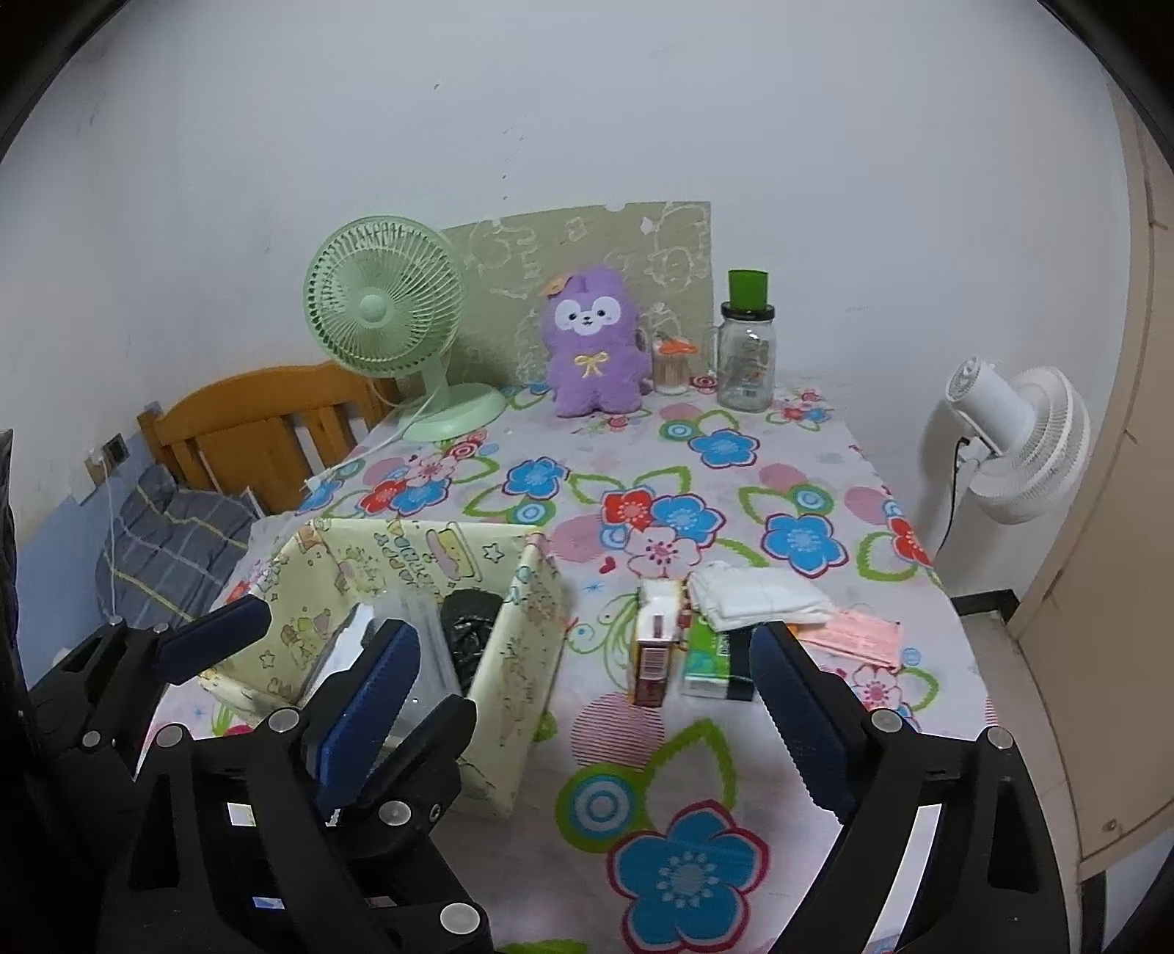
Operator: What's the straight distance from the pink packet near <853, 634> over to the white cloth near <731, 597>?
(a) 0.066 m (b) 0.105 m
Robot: (b)
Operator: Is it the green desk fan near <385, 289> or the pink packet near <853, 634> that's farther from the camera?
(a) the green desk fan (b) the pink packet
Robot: (a)
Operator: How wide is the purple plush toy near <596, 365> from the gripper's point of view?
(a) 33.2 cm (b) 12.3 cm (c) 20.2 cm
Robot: (b)
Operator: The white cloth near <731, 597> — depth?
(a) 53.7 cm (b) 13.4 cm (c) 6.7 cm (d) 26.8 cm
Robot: (d)
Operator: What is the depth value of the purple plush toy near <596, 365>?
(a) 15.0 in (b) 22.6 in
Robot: (b)
